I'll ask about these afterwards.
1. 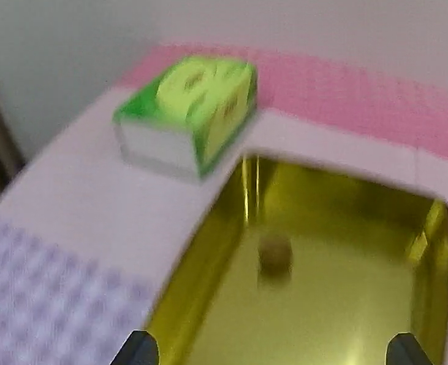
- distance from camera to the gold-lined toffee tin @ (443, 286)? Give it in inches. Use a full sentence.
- In camera coordinates, the gold-lined toffee tin @ (443, 286) has a depth of 8.6 inches.
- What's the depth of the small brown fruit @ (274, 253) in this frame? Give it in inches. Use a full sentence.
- From the viewpoint of this photo, the small brown fruit @ (274, 253) is 10.8 inches away.
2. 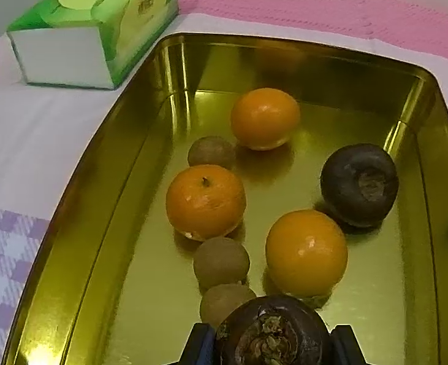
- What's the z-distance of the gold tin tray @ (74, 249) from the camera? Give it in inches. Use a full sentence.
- The gold tin tray @ (74, 249) has a depth from the camera of 6.3 inches.
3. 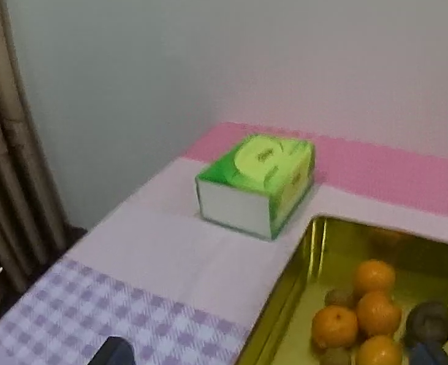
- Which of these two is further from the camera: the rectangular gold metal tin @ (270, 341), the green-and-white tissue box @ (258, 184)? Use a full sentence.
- For the rectangular gold metal tin @ (270, 341) versus the green-and-white tissue box @ (258, 184), the deeper object is the green-and-white tissue box.
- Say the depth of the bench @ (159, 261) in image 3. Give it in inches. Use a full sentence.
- The camera sees the bench @ (159, 261) in image 3 at a depth of 15.8 inches.
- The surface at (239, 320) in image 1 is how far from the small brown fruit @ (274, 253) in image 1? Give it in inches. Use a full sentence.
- The vector from the small brown fruit @ (274, 253) in image 1 to the surface at (239, 320) in image 1 has a length of 2.2 inches.
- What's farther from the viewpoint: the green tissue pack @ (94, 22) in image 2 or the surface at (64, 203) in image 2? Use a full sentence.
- Between the surface at (64, 203) in image 2 and the green tissue pack @ (94, 22) in image 2, the one that lies farther from the camera is the green tissue pack @ (94, 22) in image 2.
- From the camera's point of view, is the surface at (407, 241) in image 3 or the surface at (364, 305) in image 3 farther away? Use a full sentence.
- Between the surface at (364, 305) in image 3 and the surface at (407, 241) in image 3, the more distant from the lens is the surface at (407, 241) in image 3.
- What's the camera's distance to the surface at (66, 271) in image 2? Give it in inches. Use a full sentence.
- The photo places the surface at (66, 271) in image 2 at a depth of 6.0 inches.
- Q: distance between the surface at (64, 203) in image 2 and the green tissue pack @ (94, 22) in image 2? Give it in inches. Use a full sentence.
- Going straight from the surface at (64, 203) in image 2 to the green tissue pack @ (94, 22) in image 2 covers 5.9 inches.
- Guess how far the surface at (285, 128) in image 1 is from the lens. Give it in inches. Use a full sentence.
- From where the picture was taken, the surface at (285, 128) in image 1 is about 16.2 inches away.
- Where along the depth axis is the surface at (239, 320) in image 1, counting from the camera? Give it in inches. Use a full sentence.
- Along the camera's viewing axis, the surface at (239, 320) in image 1 is 10.2 inches out.
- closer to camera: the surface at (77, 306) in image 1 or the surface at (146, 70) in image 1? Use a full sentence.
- Of the surface at (77, 306) in image 1 and the surface at (146, 70) in image 1, the shallower in depth is the surface at (77, 306) in image 1.
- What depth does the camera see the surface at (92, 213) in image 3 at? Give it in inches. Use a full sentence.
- Looking through the camera, the surface at (92, 213) in image 3 is about 43.4 inches away.
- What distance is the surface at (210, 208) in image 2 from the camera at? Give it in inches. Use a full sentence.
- From the look of it, the surface at (210, 208) in image 2 is 6.8 inches from the camera.
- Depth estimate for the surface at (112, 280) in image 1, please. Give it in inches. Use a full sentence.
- The z-distance from the camera to the surface at (112, 280) in image 1 is 11.5 inches.
